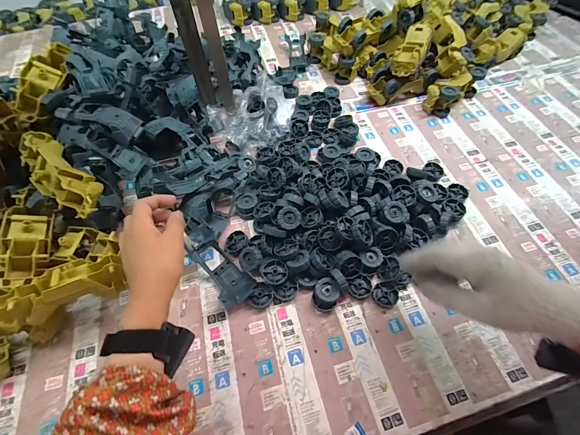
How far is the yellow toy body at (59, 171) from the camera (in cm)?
46.5
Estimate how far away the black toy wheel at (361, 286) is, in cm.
45.7
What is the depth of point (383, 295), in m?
0.45
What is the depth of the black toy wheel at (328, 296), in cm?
44.3
